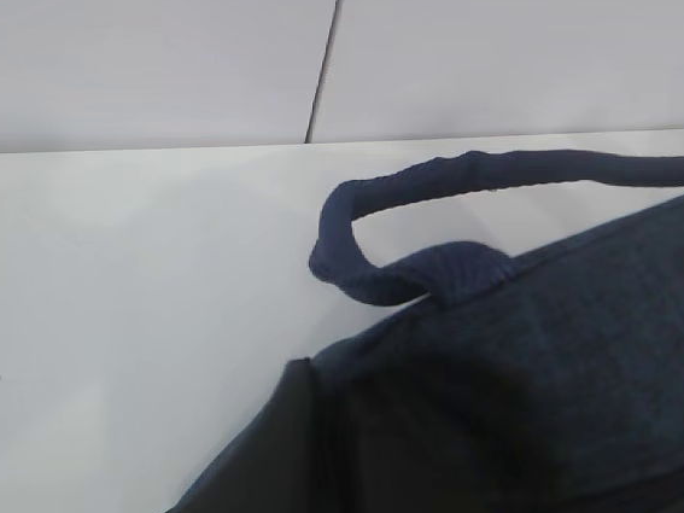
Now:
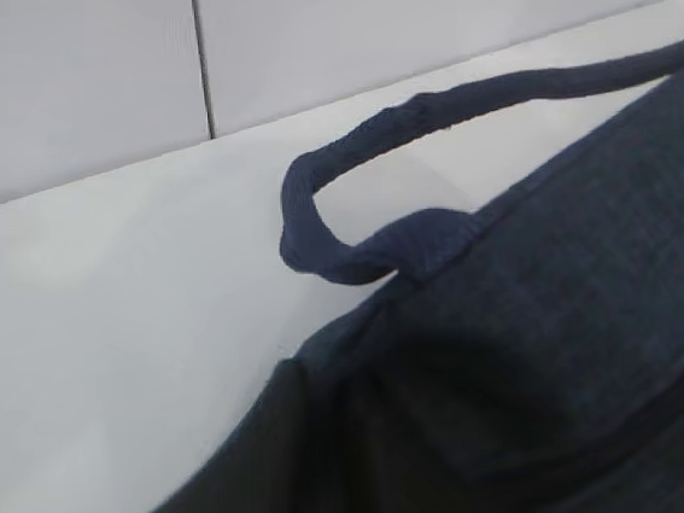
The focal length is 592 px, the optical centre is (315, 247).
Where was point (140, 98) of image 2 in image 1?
[255, 91]
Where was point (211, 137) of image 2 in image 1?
[306, 141]
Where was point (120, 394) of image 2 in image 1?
[167, 365]
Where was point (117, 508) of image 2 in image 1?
[139, 476]
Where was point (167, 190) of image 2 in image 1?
[255, 183]
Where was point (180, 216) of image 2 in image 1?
[262, 211]
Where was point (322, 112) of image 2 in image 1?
[419, 148]
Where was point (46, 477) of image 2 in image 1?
[80, 426]
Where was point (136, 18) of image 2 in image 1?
[278, 16]
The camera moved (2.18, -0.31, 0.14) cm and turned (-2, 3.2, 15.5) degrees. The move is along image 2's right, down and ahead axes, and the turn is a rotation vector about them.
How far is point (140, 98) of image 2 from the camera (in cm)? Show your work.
In image 1: (255, 91)
Lens distortion: small
Corrected for the turn = (255, 91) rotated by (2, -3.2, -15.5) degrees = (178, 94)
Shift in x = 178 - 140 = 38 px
Pixels from centre = 178 - 315 = -137 px
Depth = (focal length * move right - pixels from centre * move ahead) / shift = (592 * 2.18 - (-137) * 0.14) / 38 = (1290.56 - (-19.18)) / 38 = 1309.74 / 38 = 34.5 cm
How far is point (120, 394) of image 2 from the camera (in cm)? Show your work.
In image 1: (167, 365)
Lens distortion: small
Corrected for the turn = (167, 365) rotated by (2, -3.2, -15.5) degrees = (168, 385)
Shift in x = 168 - 120 = 48 px
Pixels from centre = 168 - 315 = -147 px
Depth = (focal length * move right - pixels from centre * move ahead) / shift = (592 * 2.18 - (-147) * 0.14) / 48 = (1290.56 - (-20.58)) / 48 = 1311.14 / 48 = 27.3 cm
